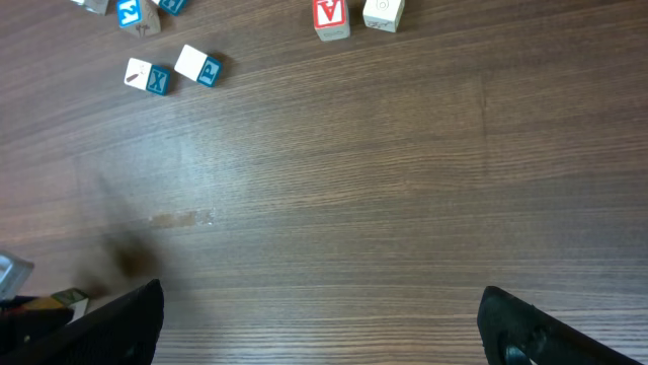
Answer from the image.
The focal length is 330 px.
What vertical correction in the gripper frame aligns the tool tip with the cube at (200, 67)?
Up by 3.8 cm.
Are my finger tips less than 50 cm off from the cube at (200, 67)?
Yep.
